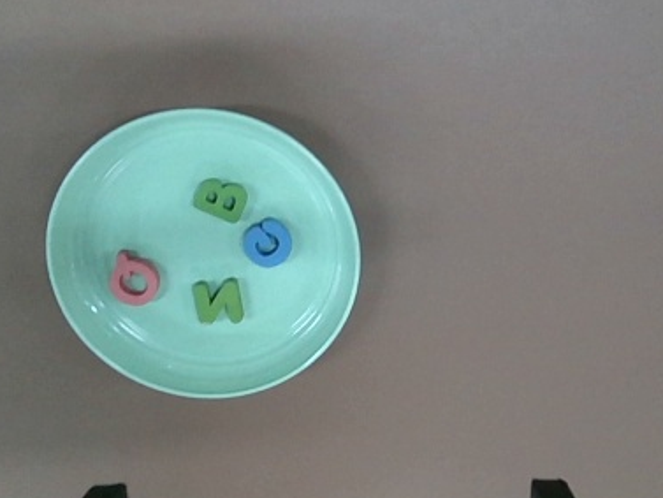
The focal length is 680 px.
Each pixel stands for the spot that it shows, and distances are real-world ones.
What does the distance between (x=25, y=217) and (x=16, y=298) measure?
0.059 metres

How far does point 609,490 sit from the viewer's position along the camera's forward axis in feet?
1.757

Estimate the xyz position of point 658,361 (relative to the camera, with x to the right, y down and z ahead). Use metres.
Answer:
(0.246, 0.085, 0.496)

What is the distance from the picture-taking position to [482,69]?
0.426m

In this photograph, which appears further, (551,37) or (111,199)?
(111,199)

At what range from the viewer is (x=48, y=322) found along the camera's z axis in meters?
0.483

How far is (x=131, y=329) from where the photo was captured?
47.6cm

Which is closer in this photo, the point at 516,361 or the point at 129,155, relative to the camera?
the point at 129,155

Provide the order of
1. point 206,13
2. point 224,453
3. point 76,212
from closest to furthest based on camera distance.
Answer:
1. point 206,13
2. point 76,212
3. point 224,453

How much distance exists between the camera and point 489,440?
519 millimetres

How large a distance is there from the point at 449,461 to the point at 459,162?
0.236 metres

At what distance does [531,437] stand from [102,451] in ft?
1.068

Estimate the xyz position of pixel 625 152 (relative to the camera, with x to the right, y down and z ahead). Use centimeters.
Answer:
(19.7, -6.5, 44.4)

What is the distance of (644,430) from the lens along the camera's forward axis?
516 mm

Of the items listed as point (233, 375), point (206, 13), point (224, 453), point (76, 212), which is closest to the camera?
point (206, 13)

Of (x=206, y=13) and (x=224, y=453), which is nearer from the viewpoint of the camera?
(x=206, y=13)

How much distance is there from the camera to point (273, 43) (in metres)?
0.421

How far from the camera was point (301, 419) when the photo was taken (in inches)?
20.15

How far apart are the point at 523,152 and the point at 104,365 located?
1.074 feet

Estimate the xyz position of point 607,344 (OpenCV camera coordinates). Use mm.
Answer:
(205, 70, 491)

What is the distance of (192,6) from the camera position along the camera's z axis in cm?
41.4

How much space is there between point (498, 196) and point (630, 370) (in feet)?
0.577

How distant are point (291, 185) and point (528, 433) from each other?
26.6cm
